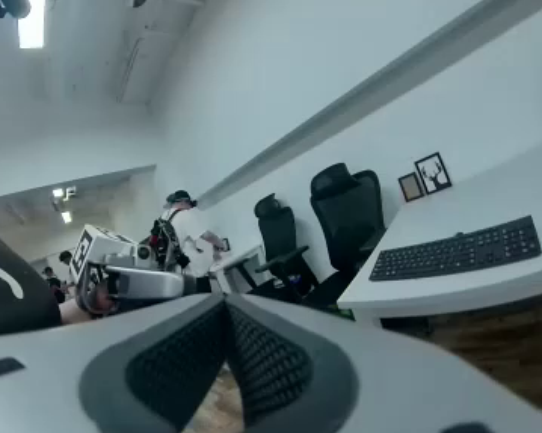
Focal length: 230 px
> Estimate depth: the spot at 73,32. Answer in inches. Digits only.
47.7
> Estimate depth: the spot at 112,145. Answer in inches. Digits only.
89.9
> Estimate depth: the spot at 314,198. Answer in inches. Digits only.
62.2
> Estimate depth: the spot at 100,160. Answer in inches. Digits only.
84.7
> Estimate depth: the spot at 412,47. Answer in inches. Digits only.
35.4
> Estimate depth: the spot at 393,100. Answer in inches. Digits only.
46.1
